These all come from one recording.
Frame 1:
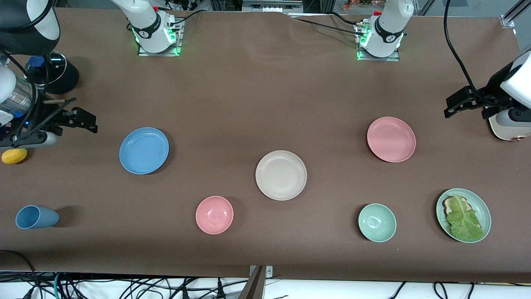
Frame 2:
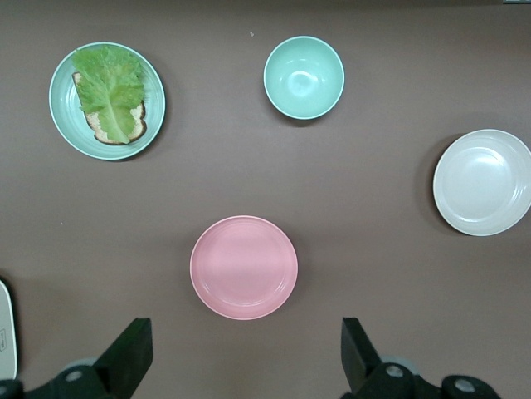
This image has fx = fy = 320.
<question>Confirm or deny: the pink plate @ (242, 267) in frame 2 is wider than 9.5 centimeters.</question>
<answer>yes</answer>
